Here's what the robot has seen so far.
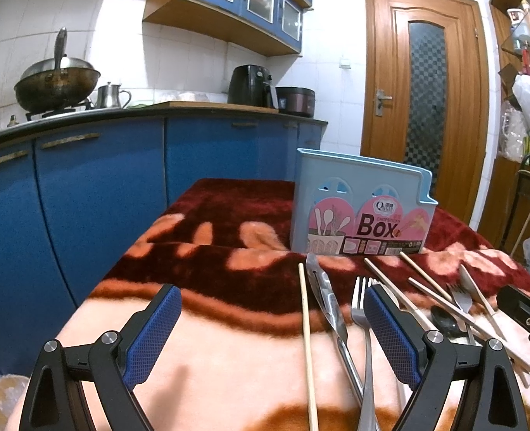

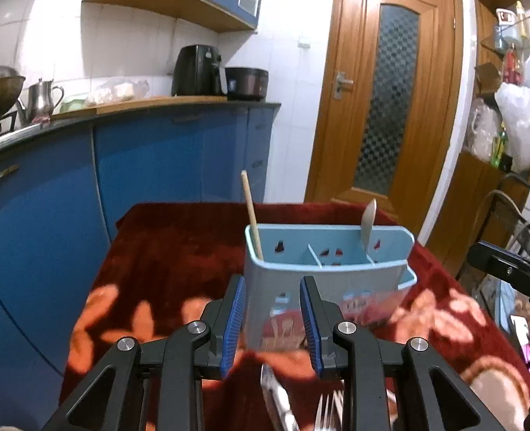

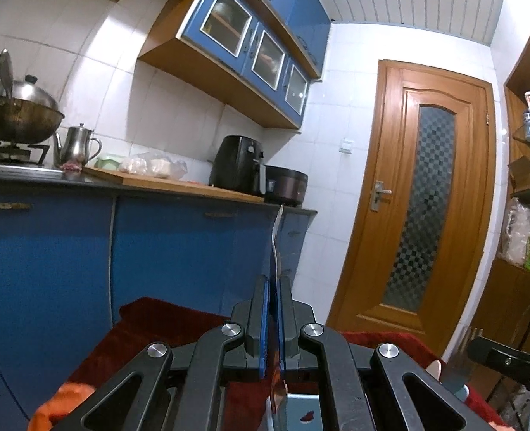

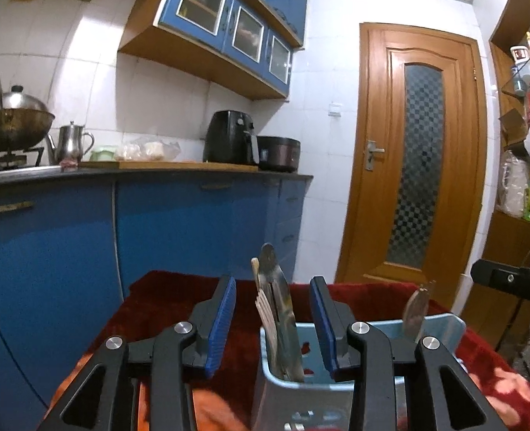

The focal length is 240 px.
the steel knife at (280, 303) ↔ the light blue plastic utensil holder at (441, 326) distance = 17.0 cm
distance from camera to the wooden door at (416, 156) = 117.6 cm
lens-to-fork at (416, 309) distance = 15.0 cm
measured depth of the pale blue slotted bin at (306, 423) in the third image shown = 12.5 cm
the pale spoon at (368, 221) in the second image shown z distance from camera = 22.2 cm
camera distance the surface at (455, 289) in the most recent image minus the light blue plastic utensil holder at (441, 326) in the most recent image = 93.7 cm
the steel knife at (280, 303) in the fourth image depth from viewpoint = 14.5 cm
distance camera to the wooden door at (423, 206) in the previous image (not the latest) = 117.8 cm
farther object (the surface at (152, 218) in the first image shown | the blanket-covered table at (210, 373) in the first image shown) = the surface at (152, 218) in the first image shown
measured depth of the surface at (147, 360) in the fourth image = 6.4 cm
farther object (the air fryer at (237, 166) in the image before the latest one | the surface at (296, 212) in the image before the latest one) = the surface at (296, 212) in the image before the latest one
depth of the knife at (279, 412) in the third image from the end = 15.1 cm
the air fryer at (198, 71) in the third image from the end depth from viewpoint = 96.0 cm
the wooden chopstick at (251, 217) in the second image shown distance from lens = 20.3 cm
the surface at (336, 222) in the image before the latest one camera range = 145.2 cm
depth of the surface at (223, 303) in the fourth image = 10.0 cm
